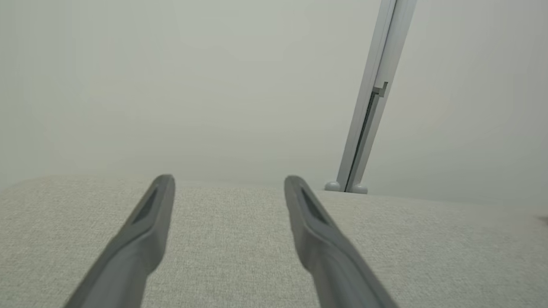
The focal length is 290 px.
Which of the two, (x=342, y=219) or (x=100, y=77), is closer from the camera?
(x=342, y=219)

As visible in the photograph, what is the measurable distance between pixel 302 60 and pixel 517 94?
1.670ft

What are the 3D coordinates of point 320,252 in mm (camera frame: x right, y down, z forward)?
(12, 26, 77)

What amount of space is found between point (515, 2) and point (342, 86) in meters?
0.382

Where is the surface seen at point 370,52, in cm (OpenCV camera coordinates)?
(20.9, -22.3, 67.4)

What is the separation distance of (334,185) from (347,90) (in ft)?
0.804

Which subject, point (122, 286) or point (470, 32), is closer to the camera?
point (122, 286)

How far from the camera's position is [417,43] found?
673mm

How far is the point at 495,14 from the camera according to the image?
2.157 feet

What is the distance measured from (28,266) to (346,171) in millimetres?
693

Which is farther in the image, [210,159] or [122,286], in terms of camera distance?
[210,159]

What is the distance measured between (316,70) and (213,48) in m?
0.236

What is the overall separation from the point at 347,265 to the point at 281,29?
0.642 meters

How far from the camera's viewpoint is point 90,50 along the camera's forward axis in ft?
2.056

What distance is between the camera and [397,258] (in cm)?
32.6

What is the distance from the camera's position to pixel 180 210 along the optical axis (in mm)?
361

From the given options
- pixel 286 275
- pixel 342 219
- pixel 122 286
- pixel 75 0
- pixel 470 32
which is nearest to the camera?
pixel 122 286

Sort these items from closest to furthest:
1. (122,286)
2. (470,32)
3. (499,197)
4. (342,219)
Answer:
(122,286) → (342,219) → (470,32) → (499,197)

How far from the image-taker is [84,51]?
0.626 m

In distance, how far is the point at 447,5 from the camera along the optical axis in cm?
64.5

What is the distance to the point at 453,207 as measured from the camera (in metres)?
0.481

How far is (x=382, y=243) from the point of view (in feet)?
1.132

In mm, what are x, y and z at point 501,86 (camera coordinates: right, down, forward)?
(518, -154, 719)
